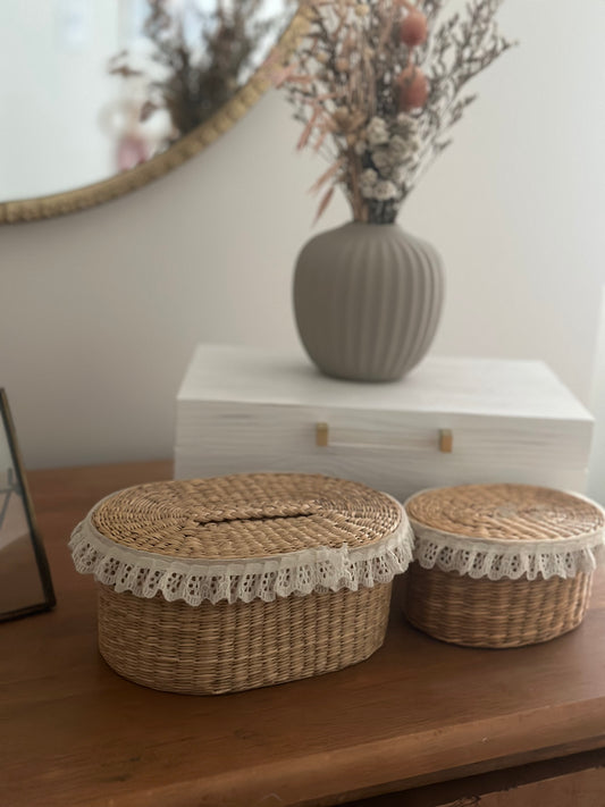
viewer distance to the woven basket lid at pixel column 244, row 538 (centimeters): 95
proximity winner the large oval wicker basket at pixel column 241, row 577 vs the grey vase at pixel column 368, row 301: large oval wicker basket
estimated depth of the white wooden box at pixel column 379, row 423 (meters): 1.15
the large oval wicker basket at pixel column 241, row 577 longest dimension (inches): 9
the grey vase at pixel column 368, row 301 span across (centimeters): 13
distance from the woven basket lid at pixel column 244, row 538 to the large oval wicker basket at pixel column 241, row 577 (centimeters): 4
